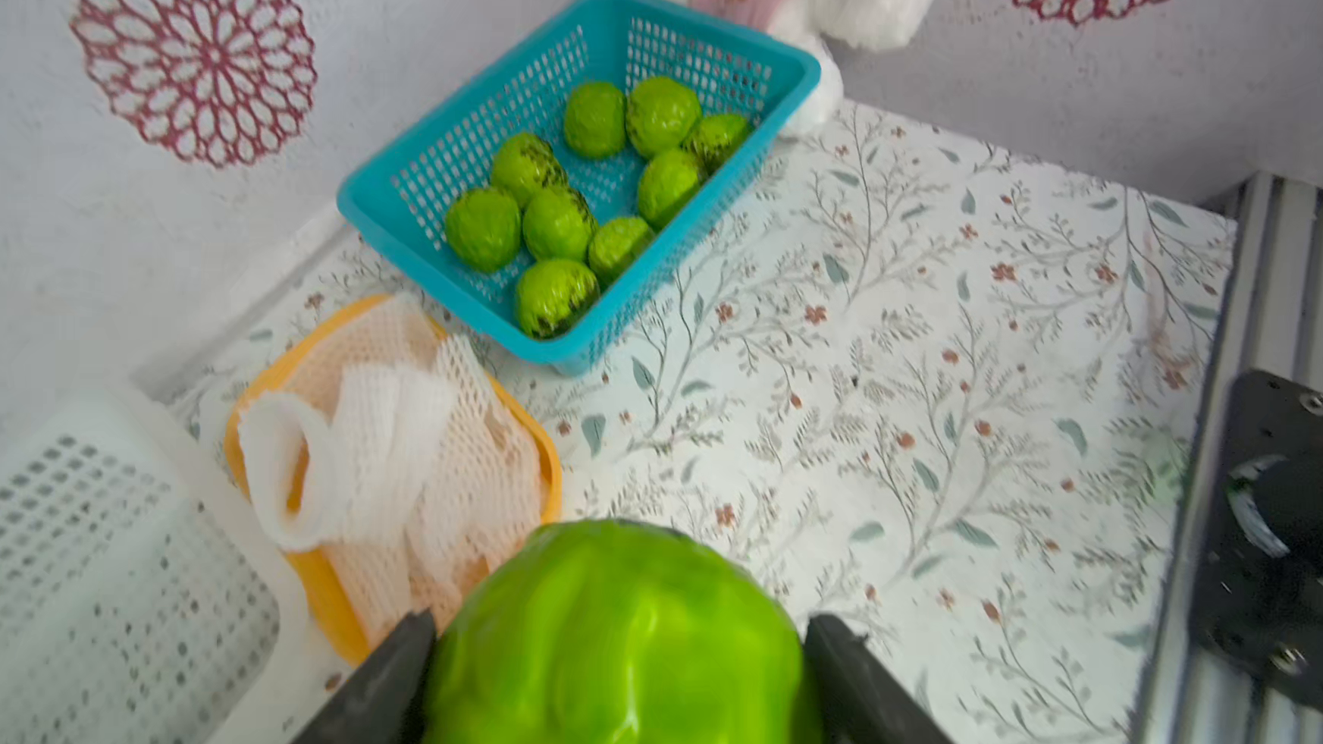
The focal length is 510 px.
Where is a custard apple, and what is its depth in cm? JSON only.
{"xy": [618, 684], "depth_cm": 6.5}
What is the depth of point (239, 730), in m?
0.24
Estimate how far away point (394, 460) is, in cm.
31.1
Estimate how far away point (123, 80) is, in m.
0.38
